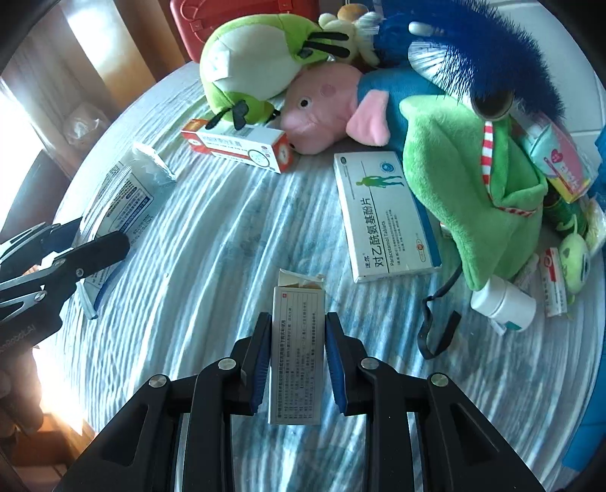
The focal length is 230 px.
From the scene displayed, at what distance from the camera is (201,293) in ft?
0.603

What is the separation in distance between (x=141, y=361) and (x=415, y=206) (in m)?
0.284

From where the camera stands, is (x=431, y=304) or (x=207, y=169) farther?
(x=207, y=169)

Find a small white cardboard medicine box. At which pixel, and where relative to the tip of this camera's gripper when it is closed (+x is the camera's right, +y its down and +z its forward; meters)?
[297,348], offset (-0.003, 0.008, -0.023)

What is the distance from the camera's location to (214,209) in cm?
21.4

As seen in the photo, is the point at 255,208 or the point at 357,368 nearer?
the point at 357,368

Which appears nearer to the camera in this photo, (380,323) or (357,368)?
(357,368)

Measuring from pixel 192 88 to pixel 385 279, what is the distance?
46.7 centimetres

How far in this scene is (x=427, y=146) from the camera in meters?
0.103

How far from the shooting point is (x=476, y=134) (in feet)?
0.338

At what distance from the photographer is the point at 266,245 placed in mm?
194

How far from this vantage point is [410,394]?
0.063 m

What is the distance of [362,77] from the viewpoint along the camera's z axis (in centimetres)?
17.4

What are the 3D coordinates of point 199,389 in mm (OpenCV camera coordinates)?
(-32, 42, 60)

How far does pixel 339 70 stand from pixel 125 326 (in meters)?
0.328

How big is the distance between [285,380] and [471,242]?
13.2cm

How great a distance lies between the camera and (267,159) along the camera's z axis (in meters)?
0.201

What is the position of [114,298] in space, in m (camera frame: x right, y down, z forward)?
(-0.198, 0.044, 0.186)
